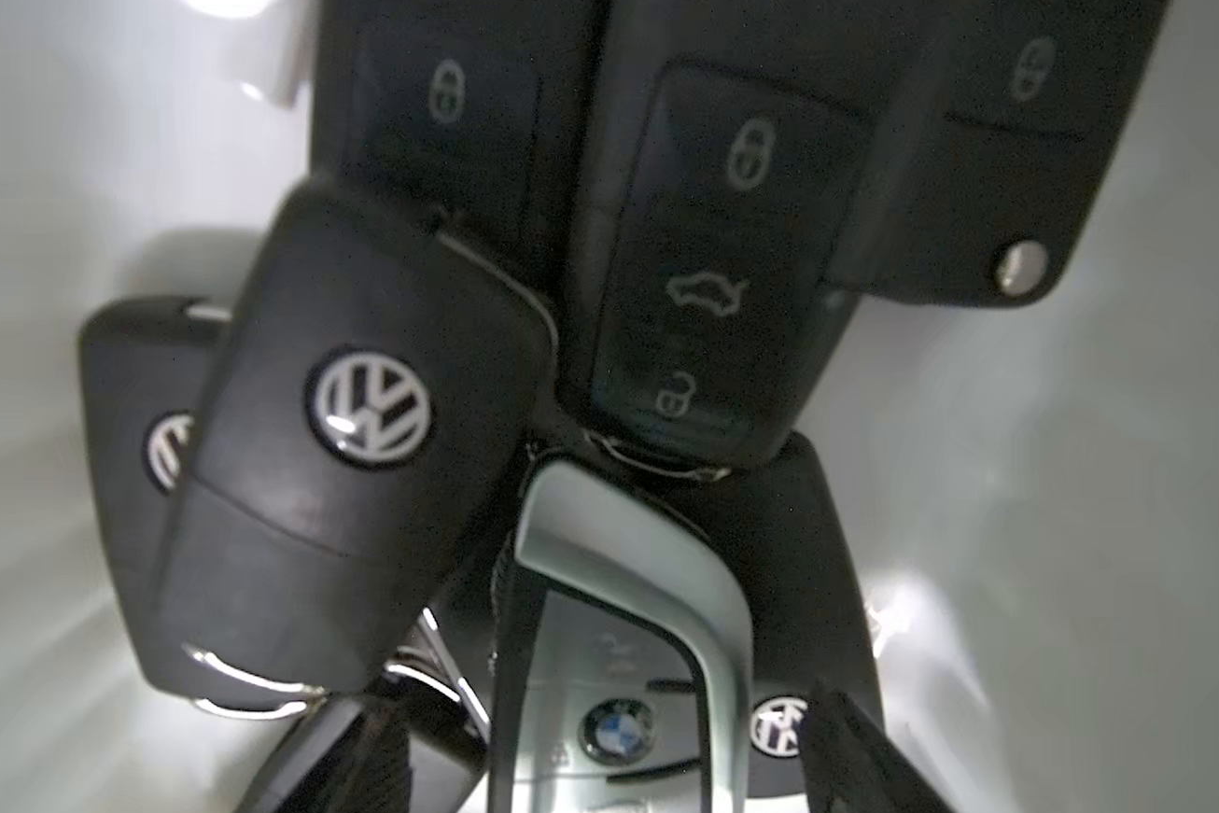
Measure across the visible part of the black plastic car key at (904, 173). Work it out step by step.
Actual span ≈ 7.2 cm
Endpoints: (587, 126), (1090, 202)
Span in pixels = √((1090 - 587)² + (202 - 126)²) = 509 px
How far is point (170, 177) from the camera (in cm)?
10.0
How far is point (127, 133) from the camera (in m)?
0.10
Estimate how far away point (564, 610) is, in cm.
8.3
